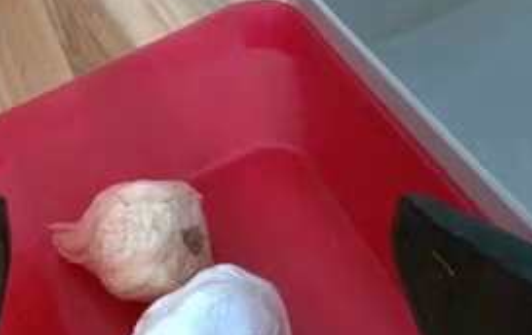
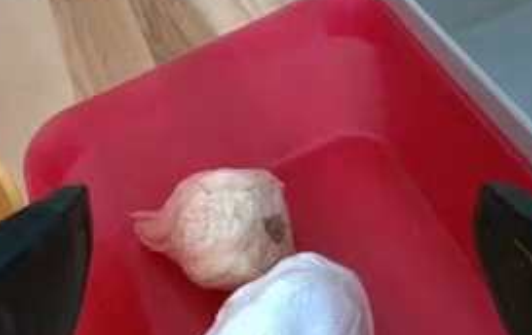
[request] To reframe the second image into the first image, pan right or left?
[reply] Right
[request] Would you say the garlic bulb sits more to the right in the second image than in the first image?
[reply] Yes
